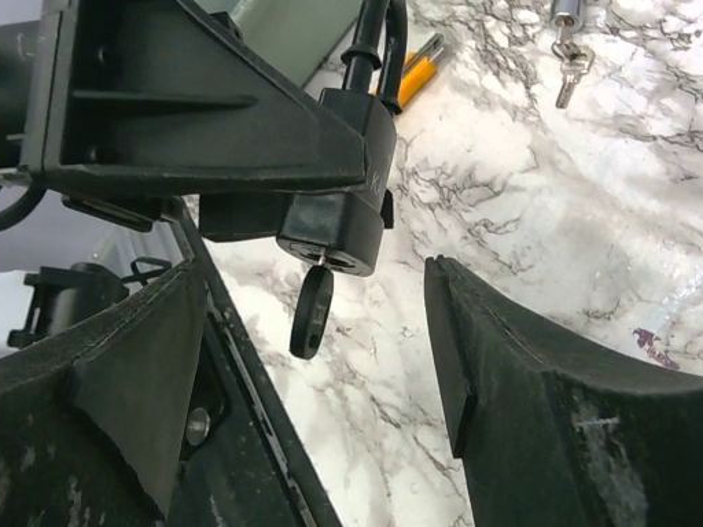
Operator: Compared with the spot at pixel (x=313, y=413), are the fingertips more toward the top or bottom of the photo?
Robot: top
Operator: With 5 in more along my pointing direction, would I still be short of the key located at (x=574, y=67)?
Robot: yes
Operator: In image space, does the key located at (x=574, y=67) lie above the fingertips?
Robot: yes
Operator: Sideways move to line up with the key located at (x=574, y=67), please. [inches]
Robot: 6.2 in right
